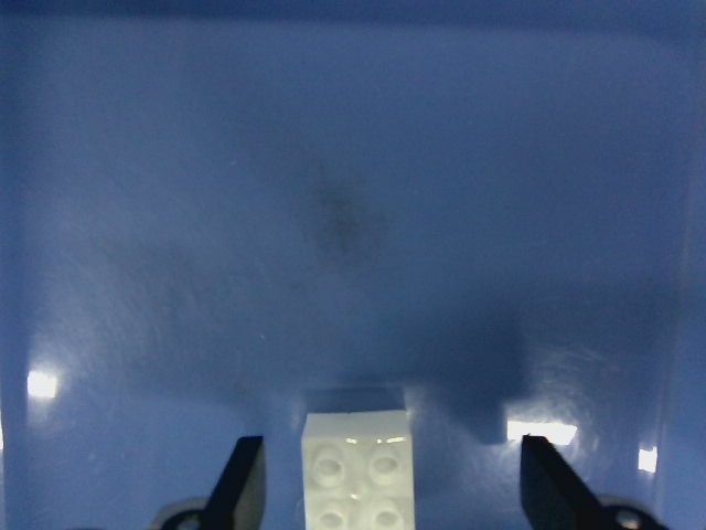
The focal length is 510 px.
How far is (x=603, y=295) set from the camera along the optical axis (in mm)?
158

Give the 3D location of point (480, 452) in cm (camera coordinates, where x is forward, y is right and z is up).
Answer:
(16.5, 4.0, -6.0)

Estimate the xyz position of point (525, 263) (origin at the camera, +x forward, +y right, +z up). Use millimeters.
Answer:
(158, 52, 1)

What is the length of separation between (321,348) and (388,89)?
82 millimetres

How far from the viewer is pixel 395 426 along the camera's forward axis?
0.150 meters

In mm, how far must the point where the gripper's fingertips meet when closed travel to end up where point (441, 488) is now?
23

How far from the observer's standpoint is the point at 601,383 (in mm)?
161

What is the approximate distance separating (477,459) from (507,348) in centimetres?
3.8

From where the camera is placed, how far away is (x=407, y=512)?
0.483ft

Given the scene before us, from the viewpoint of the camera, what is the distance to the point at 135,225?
160 millimetres

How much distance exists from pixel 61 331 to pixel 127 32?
0.095m

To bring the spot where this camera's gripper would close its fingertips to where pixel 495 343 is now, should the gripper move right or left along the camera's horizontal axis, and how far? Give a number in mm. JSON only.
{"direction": "right", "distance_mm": 31}

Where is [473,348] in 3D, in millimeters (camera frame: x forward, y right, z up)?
(161, 37, -26)

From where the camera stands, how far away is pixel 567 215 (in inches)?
6.12

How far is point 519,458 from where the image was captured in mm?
165

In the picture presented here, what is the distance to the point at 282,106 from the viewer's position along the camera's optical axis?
0.506 ft

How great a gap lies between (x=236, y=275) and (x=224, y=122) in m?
0.047

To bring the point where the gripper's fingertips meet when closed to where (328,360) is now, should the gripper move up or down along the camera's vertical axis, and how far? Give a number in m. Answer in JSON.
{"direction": "up", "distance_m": 0.028}

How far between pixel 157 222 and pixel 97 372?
5.3cm

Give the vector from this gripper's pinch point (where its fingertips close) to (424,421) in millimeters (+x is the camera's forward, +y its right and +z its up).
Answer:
(4, 10, 8)

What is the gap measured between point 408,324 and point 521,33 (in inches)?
3.64

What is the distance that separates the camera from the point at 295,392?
0.165m
